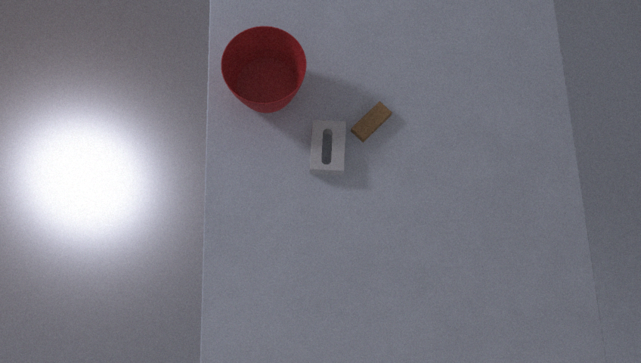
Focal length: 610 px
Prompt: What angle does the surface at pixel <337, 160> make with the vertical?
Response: 90°

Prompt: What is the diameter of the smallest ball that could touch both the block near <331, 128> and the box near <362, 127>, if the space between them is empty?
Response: 8mm

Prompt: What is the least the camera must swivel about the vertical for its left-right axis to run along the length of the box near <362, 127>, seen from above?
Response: 45°

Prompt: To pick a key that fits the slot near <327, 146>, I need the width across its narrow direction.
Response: 13mm

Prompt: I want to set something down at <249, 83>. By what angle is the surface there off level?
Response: 0°

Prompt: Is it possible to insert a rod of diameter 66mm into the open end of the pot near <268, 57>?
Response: yes

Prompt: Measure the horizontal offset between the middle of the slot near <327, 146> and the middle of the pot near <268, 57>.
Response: 130mm

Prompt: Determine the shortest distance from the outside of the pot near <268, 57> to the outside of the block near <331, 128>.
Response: 40mm

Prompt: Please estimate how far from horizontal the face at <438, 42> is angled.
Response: 0°

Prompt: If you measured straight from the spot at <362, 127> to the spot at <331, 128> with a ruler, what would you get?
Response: 45mm

